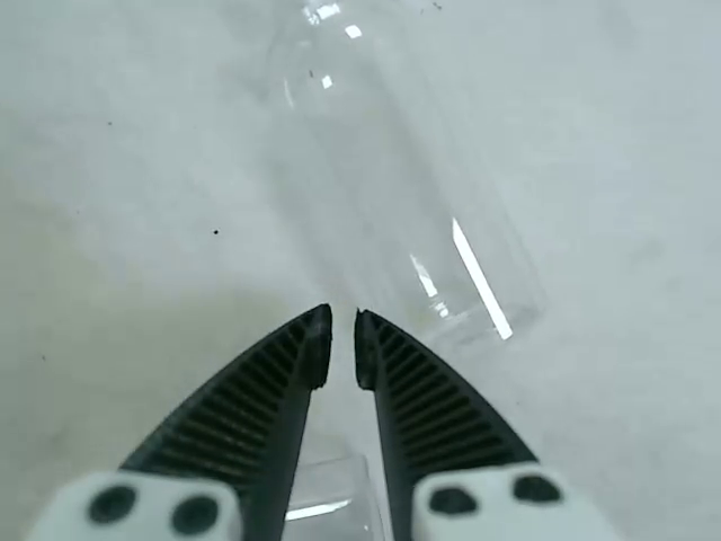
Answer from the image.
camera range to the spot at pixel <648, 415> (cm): 16.7
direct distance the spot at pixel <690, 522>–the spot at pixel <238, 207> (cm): 18.1
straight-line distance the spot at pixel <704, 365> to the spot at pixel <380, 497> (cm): 11.5
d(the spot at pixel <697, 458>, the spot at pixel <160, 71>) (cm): 21.2
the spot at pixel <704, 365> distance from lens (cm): 16.7
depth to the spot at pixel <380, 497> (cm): 16.4
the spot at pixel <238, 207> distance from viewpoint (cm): 15.7
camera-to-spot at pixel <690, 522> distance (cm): 17.0
